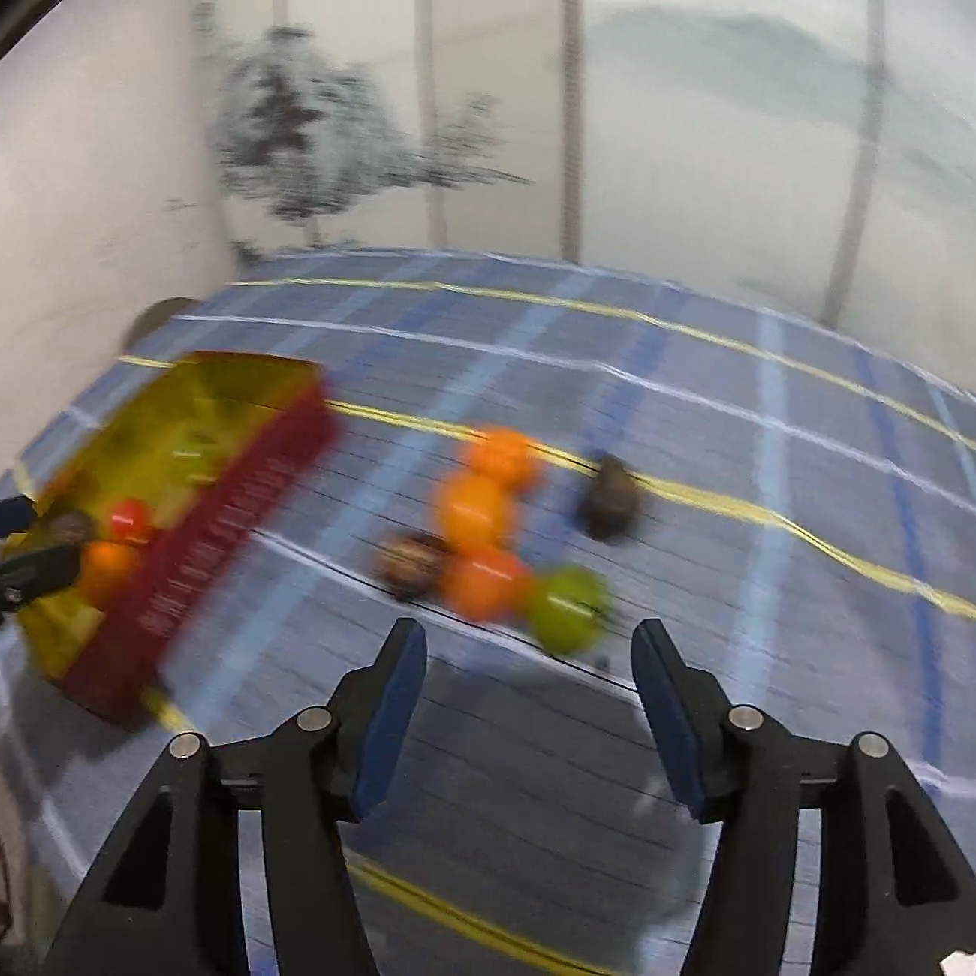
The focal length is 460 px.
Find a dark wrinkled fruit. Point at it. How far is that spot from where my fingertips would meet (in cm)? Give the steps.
Where the fingertips would meet: pixel (529, 635), depth ≈ 12.9 cm
Dark wrinkled fruit: pixel (411, 561), depth ≈ 18.8 cm
Ahead = object depth − fingertip depth = 18.8 − 12.9 = 5.9 cm
Right of the fingertips ≈ -4.9 cm
Down from the fingertips ≈ -1.5 cm
Total distance = √(ahead² + right² + down²) = √(5.9² + (-4.9)² + (-1.5)²) = 7.8 cm
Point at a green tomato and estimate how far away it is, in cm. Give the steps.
Location: (569, 597)
Edges: (553, 654), (581, 566)
Size in pixels = √((581 − 553)² + (654 − 566)²) = 92 px
Actual size ≈ 3.4 cm
Distance from the camera = focal length × actual size / size in pixels = 460 × 3.4 / 92 = 17.0 cm
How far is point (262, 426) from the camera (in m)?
0.209
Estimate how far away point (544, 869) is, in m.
0.123
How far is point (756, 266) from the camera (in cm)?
64.1
